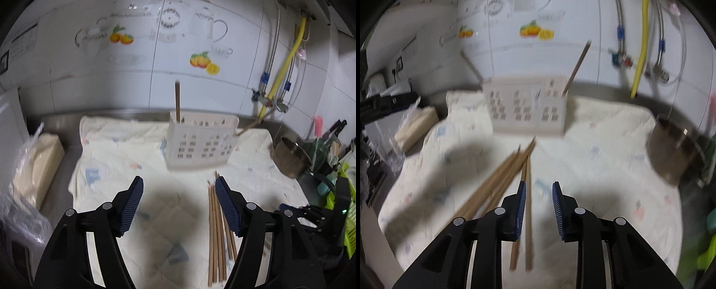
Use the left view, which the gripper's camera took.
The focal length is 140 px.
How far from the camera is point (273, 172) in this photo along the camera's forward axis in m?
0.405

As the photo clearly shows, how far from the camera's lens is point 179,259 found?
0.587ft

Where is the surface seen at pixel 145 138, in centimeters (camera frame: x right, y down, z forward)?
(-10.0, -1.4, 39.2)

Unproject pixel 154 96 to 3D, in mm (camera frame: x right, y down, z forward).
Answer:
(-72, -138, 375)

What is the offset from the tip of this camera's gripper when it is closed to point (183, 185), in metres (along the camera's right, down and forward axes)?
(0.010, 0.067, 0.194)

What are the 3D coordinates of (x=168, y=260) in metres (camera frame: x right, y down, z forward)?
(-0.019, 0.206, 0.175)

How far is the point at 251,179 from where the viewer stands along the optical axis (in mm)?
369

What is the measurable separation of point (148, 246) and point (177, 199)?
127 millimetres

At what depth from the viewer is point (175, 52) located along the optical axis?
31.1cm

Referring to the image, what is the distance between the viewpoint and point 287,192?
33.0cm

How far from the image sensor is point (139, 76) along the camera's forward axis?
1.081ft

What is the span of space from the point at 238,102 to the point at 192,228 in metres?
0.433

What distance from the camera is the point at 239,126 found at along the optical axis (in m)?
0.489

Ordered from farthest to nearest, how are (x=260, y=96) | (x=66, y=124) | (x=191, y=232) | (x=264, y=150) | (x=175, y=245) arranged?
1. (x=264, y=150)
2. (x=260, y=96)
3. (x=66, y=124)
4. (x=191, y=232)
5. (x=175, y=245)

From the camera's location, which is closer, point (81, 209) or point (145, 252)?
point (145, 252)

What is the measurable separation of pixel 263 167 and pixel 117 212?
0.493m

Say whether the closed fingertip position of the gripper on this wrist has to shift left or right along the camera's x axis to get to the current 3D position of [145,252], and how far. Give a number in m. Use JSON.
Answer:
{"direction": "left", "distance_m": 0.059}

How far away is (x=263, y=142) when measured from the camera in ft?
1.757

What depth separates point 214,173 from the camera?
0.372 meters

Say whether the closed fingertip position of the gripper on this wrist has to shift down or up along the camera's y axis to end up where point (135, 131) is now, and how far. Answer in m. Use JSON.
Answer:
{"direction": "up", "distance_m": 0.069}

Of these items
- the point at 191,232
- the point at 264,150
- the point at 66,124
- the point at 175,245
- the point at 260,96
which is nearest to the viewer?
the point at 175,245

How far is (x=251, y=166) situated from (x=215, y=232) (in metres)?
0.279

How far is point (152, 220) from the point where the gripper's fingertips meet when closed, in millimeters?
168

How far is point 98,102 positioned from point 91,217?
14.61 inches

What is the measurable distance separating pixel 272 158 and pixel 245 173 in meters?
0.209

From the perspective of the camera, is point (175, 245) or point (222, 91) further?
point (222, 91)

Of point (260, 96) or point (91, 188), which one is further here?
point (260, 96)
